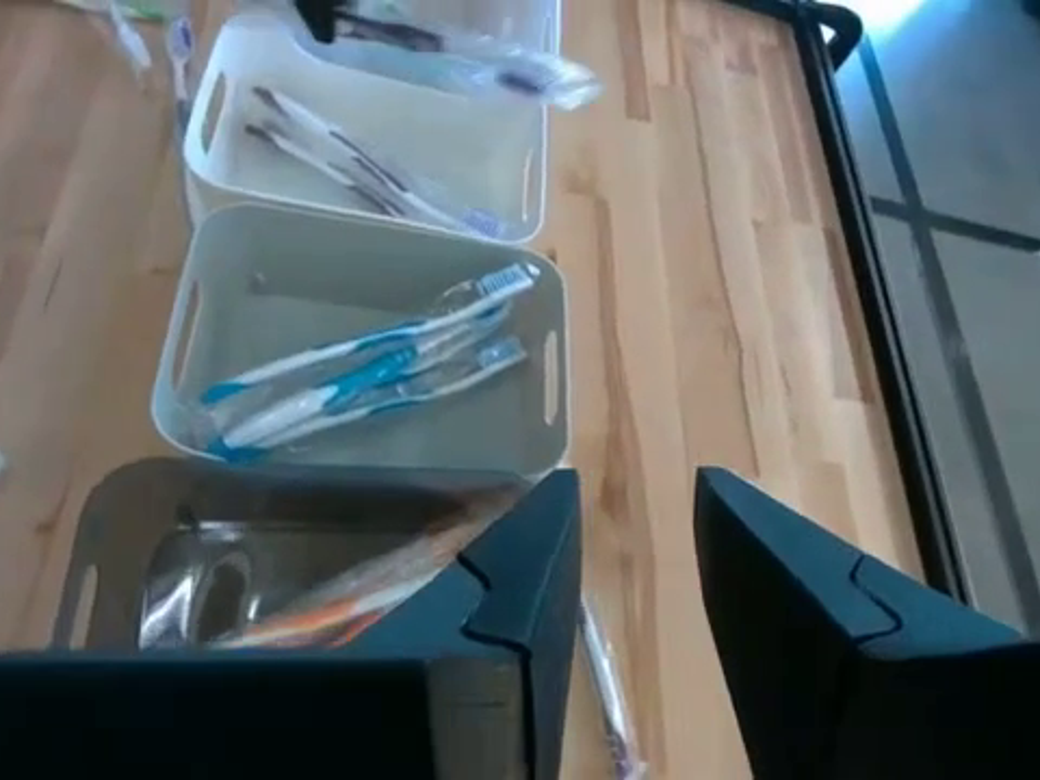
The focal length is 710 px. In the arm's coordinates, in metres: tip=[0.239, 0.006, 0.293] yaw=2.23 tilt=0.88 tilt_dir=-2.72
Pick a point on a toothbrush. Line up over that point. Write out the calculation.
Toothbrush: pixel (482, 293)
Going straight down, the gripper lands at: (443, 682)
Gap right in the image ≈ -0.005 m, after correcting for the viewing angle (in raw pixels, the point is right of the landing spot)
Gap up in the image ≈ 0.194 m
Image right, in the arm's axes = (cos(yaw), sin(yaw)) = (cos(2.23), sin(2.23)) = (-0.612, 0.790)
Image up, in the arm's axes = (-sin(yaw), cos(yaw)) = (-0.790, -0.612)
Move = gap right × image right + gap up × image up = -0.005 × (-0.612, 0.790) + 0.194 × (-0.790, -0.612) = (-0.150, -0.123) m
New position = tip + move = (0.239, 0.006) + (-0.150, -0.123) = (0.089, -0.117) m
Distance to move = √((-0.150)² + (-0.123)²) = 0.194 m
Already lined up (within 0.02 m)? 0.194 ≥ 0.02, so no
